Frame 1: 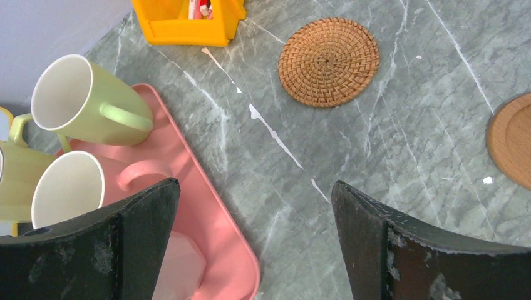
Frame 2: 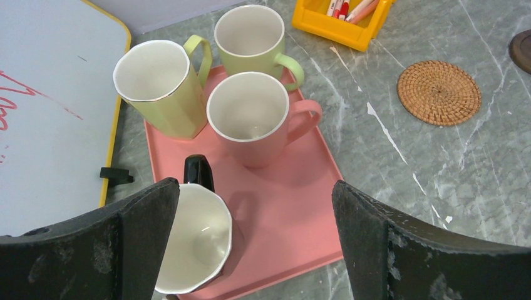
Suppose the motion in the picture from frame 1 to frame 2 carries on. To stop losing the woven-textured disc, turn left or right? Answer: right
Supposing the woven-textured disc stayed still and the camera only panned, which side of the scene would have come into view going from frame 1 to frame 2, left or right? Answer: left
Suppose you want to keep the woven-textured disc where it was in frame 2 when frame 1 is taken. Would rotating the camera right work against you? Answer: yes
